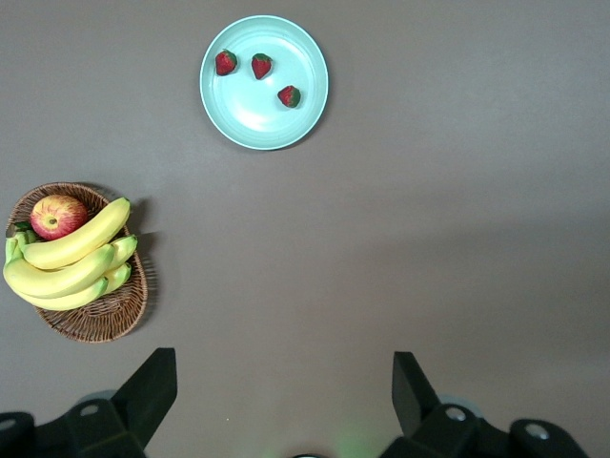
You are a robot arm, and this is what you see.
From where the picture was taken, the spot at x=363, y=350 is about 667mm away.
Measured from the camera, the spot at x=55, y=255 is 549mm away.
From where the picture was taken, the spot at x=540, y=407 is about 685mm away.
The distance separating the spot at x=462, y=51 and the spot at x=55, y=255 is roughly 703mm.
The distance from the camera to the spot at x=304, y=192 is 619mm.
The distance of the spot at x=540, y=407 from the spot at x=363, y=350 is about 355mm.
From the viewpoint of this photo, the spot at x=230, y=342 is 665mm away.
